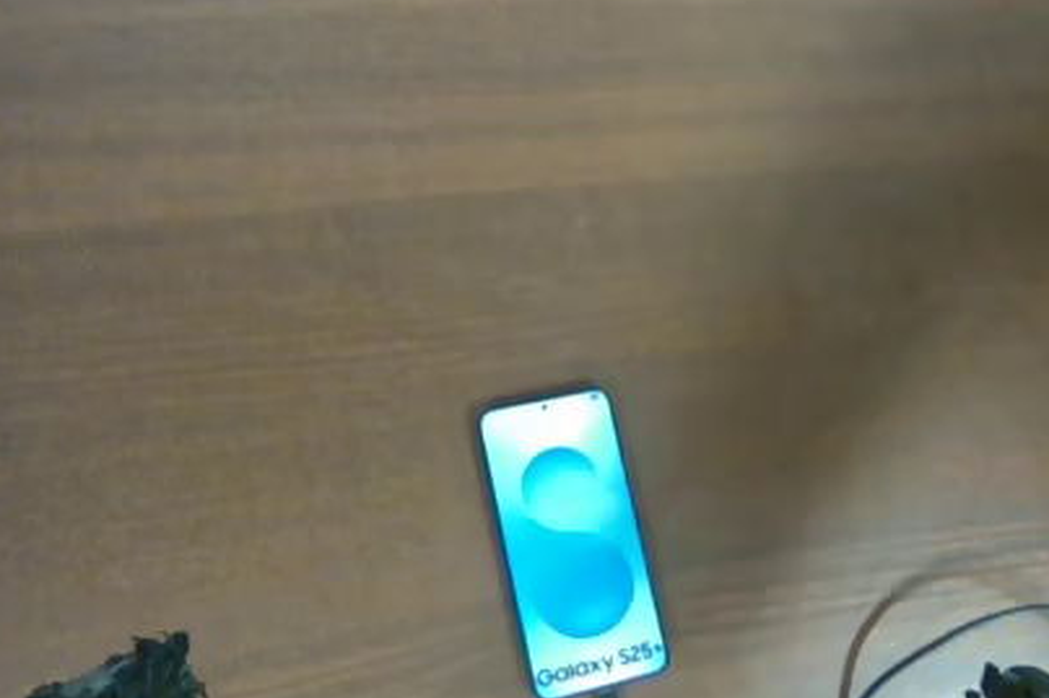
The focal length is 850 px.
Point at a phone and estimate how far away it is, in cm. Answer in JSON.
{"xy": [567, 525], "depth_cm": 45.7}
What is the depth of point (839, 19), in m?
0.569
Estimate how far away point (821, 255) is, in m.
0.533
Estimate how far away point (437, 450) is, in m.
0.460
